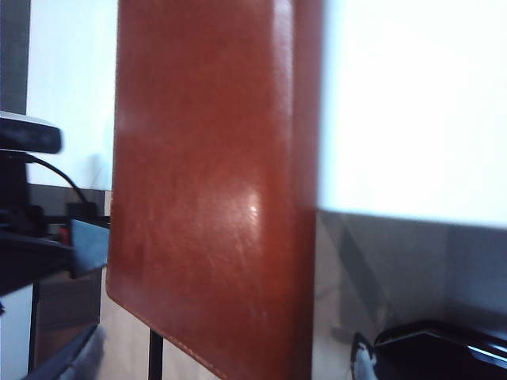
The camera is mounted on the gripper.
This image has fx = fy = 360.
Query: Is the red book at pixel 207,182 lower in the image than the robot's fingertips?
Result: No.
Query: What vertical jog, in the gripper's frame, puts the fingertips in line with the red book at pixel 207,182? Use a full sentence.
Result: Seen from the wrist camera, the red book at pixel 207,182 sits off the gripper axis vertically, at 1.1 cm up.
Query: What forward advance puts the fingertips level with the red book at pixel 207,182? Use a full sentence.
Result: The along-axis distance from the fingertips to the red book at pixel 207,182 works out to 5.7 cm.
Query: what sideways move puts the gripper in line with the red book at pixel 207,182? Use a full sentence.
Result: To be in line with the red book at pixel 207,182, the fingertips should slide 1.2 cm to the left.
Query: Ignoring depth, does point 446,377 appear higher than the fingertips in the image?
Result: No.
